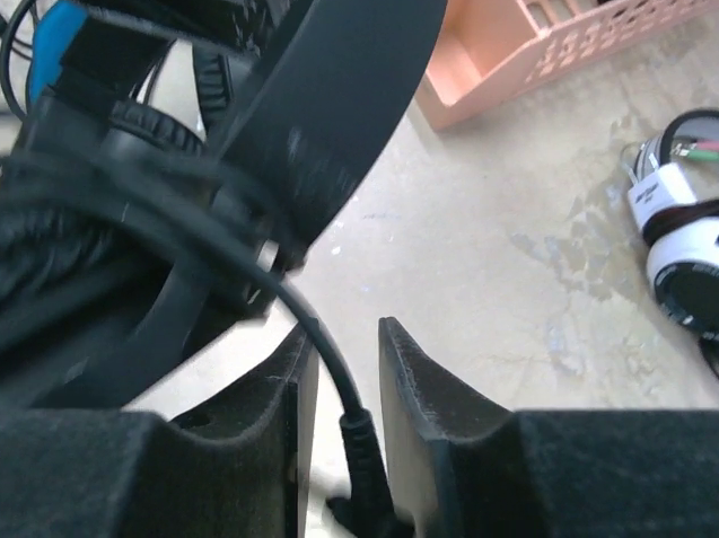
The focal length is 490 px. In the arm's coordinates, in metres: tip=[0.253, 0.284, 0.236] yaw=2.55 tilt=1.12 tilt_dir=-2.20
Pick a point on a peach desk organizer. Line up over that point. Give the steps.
Peach desk organizer: at (515, 41)
Where the gripper would land: (333, 360)
Offset right in the picture ≈ 0.129 m
Offset up in the picture ≈ 0.225 m
Picture right, in the arm's axes = (cos(yaw), sin(yaw)) = (cos(2.55), sin(2.55)) = (-0.830, 0.558)
Picture up, in the arm's axes = (-sin(yaw), cos(yaw)) = (-0.558, -0.830)
Move = offset right × picture right + offset up × picture up = 0.129 × (-0.830, 0.558) + 0.225 × (-0.558, -0.830) = (-0.233, -0.115) m
New position = tip + move = (0.253, 0.284) + (-0.233, -0.115) = (0.020, 0.169) m
Distance to move = √((-0.233)² + (-0.115)²) = 0.260 m
Lined up before moving (within 0.02 m)? 0.260 ≥ 0.02, so no
